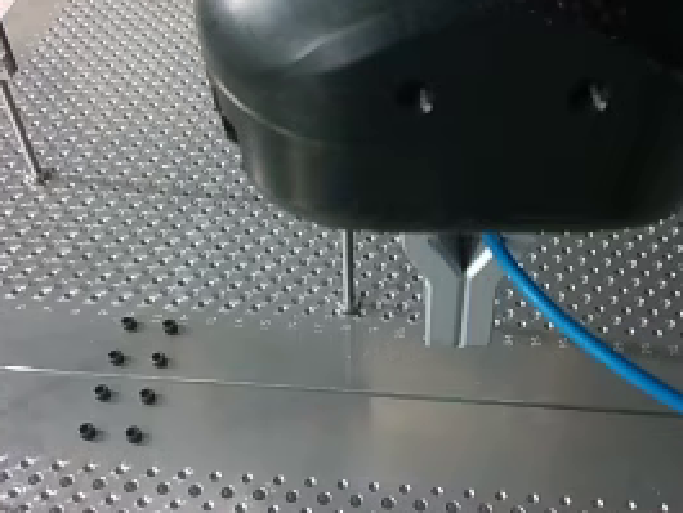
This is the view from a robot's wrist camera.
What's the depth to pixel (485, 444)? Report lengths in centimeters. Answer: 51
Is the separation between pixel (465, 454) and the camera under 40 cm? True or false? Answer: false
Can you tell how far pixel (42, 398) is from the camera? Report lengths in centimeters. Answer: 54
Compute the depth of pixel (282, 367) in camera coordinates. Report lengths in centimeters. Answer: 55
Calculate the distance from pixel (465, 454) to pixel (313, 359). Report lengths in centimeters. Answer: 13
Estimate the distance between the camera and pixel (511, 493). Report lengths in centimeters. Answer: 48
What's the straight distance from pixel (282, 367) over to pixel (42, 398)? Report lengths in centimeters. Answer: 16
Where along the depth axis is pixel (313, 359), counting from the camera? Report lengths in centimeters. Answer: 56
